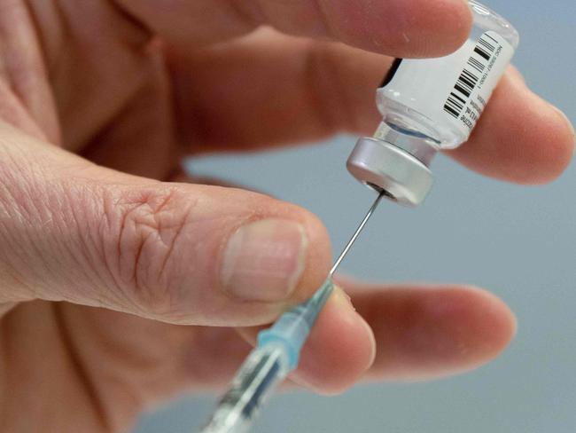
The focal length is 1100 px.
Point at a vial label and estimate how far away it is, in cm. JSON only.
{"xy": [451, 84], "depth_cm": 17.2}
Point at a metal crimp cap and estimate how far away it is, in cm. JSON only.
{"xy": [390, 170], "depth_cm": 17.0}
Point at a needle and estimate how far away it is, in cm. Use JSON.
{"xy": [356, 232], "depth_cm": 17.8}
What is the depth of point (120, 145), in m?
0.240
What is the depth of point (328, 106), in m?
0.243
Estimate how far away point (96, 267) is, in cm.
16.0
